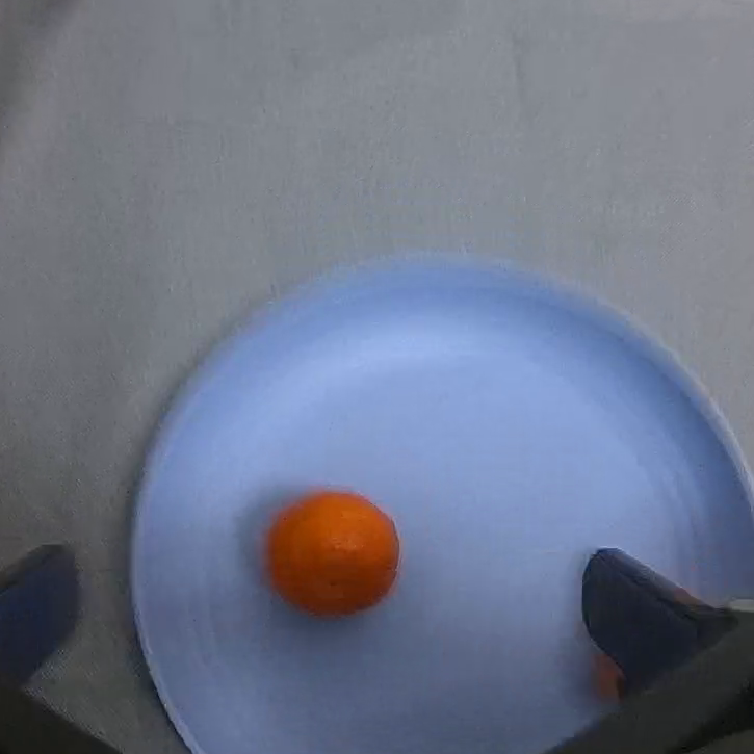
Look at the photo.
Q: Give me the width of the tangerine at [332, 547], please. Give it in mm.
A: roughly 38 mm
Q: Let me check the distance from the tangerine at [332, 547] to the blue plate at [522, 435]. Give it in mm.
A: roughly 83 mm
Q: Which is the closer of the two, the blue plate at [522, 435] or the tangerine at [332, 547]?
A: the tangerine
